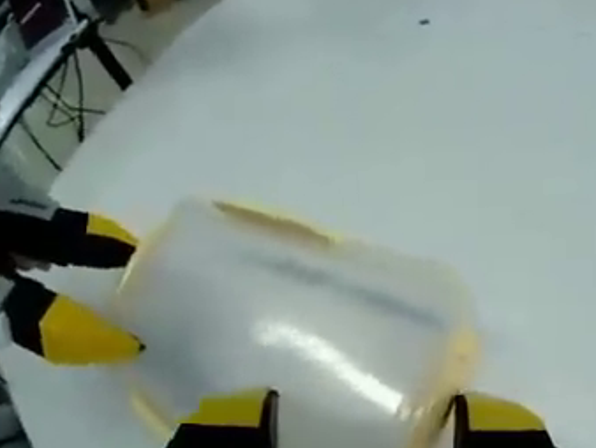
Prompt: From the camera, how far is pixel (67, 341)?
Response: It's about 0.133 m away.

Prompt: Estimate how far from the lens pixel (572, 74) is.
Response: That's 0.229 m.

Prompt: What's the distance between pixel (572, 74) and pixel (321, 74)?
Response: Around 0.234 m, point to point.

Prompt: What is the depth separation between pixel (321, 74) and pixel (150, 143), the farther of the two?
Response: 0.070 m, approximately.

Prompt: what is distance of pixel (351, 48) to the camera
Response: I'd estimate 0.356 m.

Prompt: What's the as-the-crow-flies distance from pixel (67, 341) to pixel (424, 231)?
Response: Somewhere around 0.199 m.

Prompt: Depth estimate for pixel (420, 182), please.
Response: That's 0.234 m.

